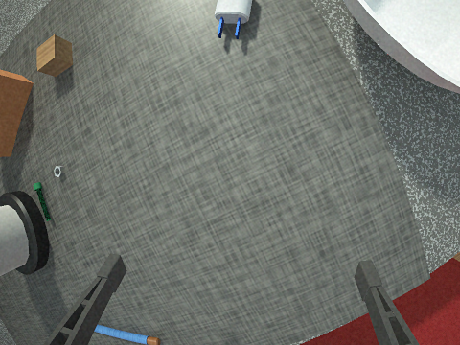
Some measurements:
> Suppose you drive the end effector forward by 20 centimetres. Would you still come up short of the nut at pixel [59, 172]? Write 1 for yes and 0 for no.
0
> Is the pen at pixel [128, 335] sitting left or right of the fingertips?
Left.
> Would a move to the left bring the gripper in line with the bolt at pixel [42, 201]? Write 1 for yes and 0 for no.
1
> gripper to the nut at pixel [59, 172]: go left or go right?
Left.
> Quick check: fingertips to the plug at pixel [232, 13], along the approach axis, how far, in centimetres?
Roughly 11.1 centimetres.
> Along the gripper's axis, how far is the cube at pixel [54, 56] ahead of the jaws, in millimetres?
Roughly 107 millimetres.
